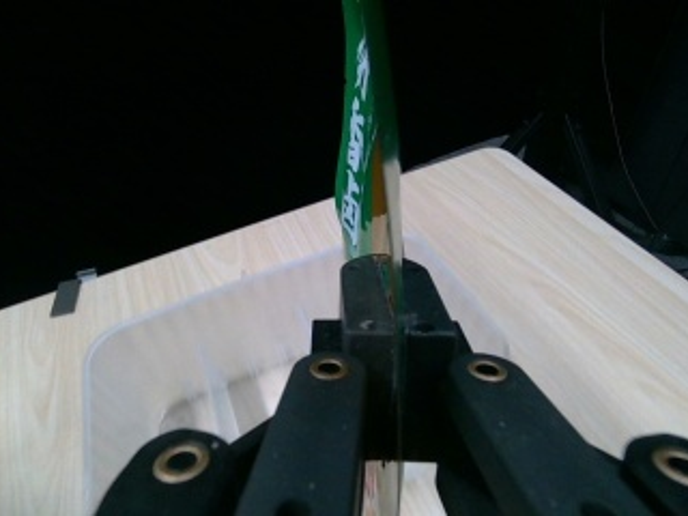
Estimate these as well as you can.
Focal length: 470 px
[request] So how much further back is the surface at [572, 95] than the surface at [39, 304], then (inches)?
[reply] 32.5
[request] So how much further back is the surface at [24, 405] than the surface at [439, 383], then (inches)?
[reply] 11.6
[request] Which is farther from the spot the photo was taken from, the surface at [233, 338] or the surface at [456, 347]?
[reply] surface at [233, 338]
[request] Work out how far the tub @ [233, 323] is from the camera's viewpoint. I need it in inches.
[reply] 13.3
